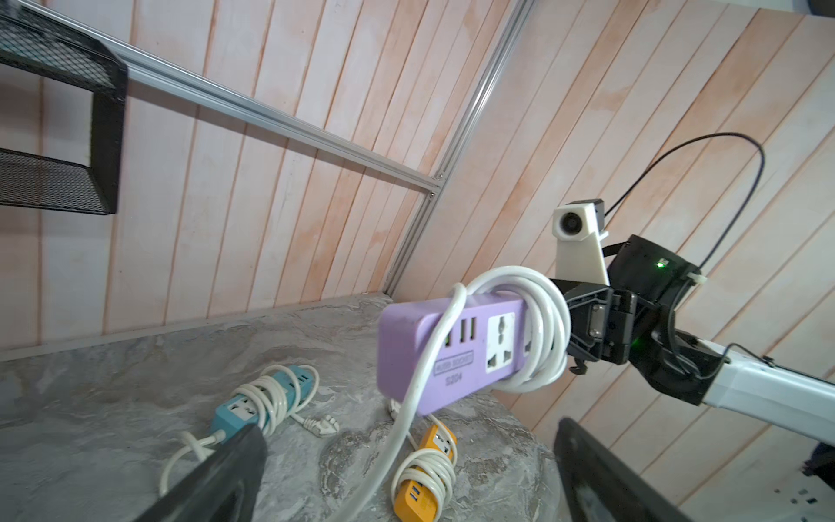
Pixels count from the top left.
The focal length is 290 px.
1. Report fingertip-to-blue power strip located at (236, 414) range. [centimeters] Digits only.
38.1
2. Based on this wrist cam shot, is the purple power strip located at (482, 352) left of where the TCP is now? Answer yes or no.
No
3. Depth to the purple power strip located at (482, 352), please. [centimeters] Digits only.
16.8
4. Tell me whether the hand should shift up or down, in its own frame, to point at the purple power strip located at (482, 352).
down
